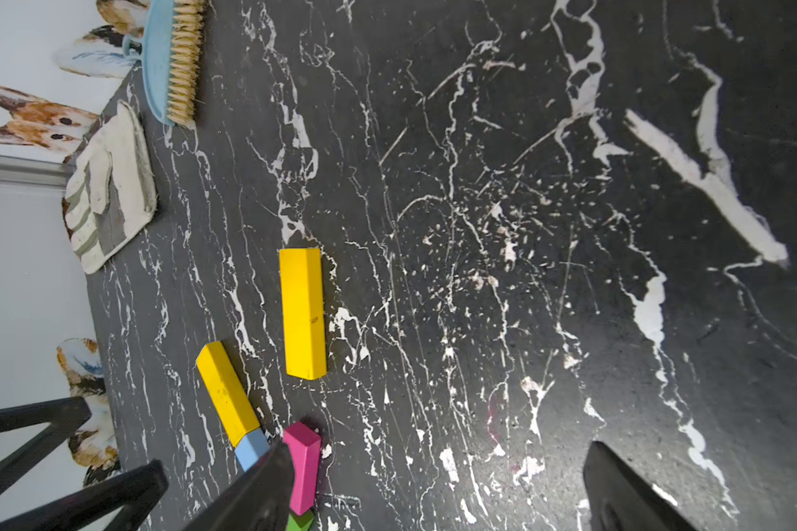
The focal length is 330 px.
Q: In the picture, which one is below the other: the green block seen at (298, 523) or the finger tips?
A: the green block seen at (298, 523)
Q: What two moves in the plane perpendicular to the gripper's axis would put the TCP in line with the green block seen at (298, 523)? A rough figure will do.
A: 11 centimeters to the left, then 20 centimeters down
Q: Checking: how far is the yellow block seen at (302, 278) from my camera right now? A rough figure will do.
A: 24 centimeters
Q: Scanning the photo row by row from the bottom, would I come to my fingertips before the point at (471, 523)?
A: no
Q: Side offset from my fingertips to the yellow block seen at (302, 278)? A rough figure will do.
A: 10 centimeters to the left
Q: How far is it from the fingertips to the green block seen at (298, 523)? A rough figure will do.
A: 24 centimeters
